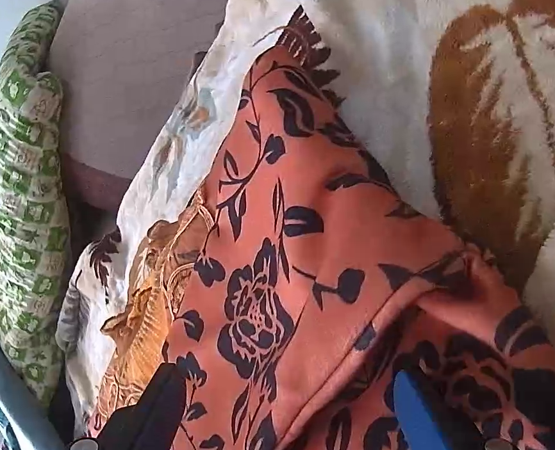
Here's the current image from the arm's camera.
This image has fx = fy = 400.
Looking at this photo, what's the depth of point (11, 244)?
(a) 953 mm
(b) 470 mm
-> b
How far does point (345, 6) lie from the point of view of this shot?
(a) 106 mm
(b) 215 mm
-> b
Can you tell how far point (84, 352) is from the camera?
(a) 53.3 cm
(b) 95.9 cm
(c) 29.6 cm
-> a
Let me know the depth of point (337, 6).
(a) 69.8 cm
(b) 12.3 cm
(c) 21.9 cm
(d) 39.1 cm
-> c
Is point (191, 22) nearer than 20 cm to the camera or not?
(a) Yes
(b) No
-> b
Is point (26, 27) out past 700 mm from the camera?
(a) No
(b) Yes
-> a
